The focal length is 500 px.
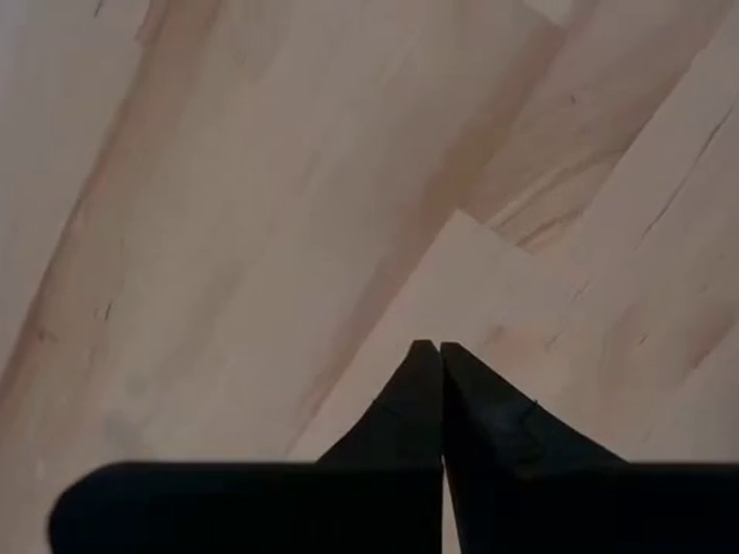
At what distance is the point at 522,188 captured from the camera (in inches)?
8.21

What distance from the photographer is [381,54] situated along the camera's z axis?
197 millimetres

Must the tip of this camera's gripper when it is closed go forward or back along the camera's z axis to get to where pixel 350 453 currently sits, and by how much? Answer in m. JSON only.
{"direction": "back", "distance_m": 0.049}

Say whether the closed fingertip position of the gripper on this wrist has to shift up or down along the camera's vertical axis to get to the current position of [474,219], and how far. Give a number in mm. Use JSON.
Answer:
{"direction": "up", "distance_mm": 45}

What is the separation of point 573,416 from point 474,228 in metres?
0.109

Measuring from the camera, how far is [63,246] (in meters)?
0.228

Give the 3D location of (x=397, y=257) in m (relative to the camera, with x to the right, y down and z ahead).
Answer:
(0.013, -0.008, 0.221)

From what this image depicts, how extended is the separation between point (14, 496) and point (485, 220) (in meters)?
0.283

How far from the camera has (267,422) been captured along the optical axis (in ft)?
0.820

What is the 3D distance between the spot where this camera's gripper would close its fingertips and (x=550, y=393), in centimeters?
15.1

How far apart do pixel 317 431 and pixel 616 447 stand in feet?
0.496

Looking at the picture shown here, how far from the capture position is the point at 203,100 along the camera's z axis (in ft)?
0.675

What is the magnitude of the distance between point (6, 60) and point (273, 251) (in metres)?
0.127

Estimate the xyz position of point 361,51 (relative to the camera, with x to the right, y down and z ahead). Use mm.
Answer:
(-3, -89, 197)

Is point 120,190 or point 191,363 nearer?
point 120,190

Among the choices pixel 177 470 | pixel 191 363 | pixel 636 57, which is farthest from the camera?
pixel 191 363

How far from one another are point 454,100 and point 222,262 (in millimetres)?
122

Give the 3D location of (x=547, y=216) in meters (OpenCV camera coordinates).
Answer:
(0.077, -0.026, 0.211)

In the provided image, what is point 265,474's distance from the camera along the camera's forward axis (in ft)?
0.115

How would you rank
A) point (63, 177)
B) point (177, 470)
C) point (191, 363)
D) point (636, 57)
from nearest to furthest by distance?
point (177, 470), point (636, 57), point (63, 177), point (191, 363)

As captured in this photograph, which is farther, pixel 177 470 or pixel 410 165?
pixel 410 165

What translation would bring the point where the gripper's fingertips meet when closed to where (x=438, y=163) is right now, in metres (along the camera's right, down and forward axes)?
(0.012, -0.068, 0.099)

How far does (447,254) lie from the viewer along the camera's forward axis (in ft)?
0.718

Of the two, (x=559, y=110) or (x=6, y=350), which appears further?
(x=6, y=350)

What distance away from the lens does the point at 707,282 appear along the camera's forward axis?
21.5 cm

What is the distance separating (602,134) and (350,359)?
0.148 metres

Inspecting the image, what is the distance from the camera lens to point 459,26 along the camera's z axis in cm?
19.2
